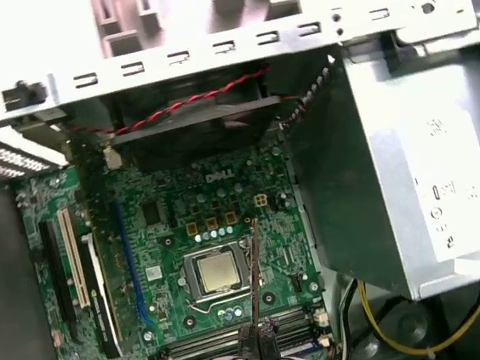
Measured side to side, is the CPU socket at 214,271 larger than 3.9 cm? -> yep
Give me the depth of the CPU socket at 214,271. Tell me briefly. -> The CPU socket at 214,271 sits 30.3 cm from the camera.
